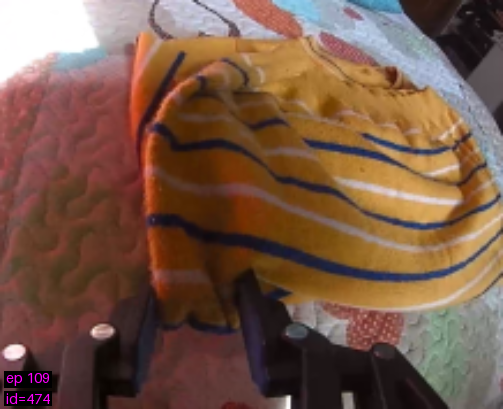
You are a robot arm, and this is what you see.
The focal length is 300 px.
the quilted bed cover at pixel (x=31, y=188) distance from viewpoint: 14.5 cm
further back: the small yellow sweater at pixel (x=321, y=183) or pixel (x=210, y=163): The small yellow sweater at pixel (x=321, y=183)
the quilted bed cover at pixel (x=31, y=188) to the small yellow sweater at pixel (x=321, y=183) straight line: 17.6 cm
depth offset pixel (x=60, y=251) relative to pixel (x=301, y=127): -5.4 cm
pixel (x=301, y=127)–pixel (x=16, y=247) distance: 19.3 cm
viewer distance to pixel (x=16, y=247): 12.8 cm
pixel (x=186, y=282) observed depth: 11.4 cm
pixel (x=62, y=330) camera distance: 12.1 cm
